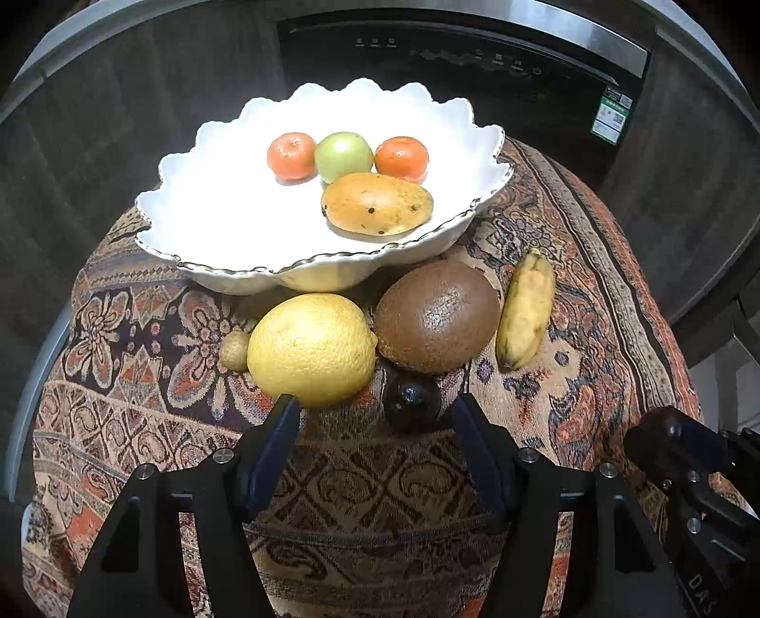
Suppose a calibration error shifted a marker from the small tan fruit near (233, 351) to the dark fruit near (410, 398). In which direction is the shift, left or right?
A. right B. left
A

If the image were cropped to keep only x >= width / 2, would the small tan fruit near (233, 351) be cut out?
A. yes B. no
A

If a sorter got both items wrong, which would it have put in the 'small' bin: the dark fruit near (410, 398) or the lemon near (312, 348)?
A. the lemon B. the dark fruit
A

Would it be a mistake to say the lemon is bigger than the dark fruit near (410, 398)?
A. no B. yes
A

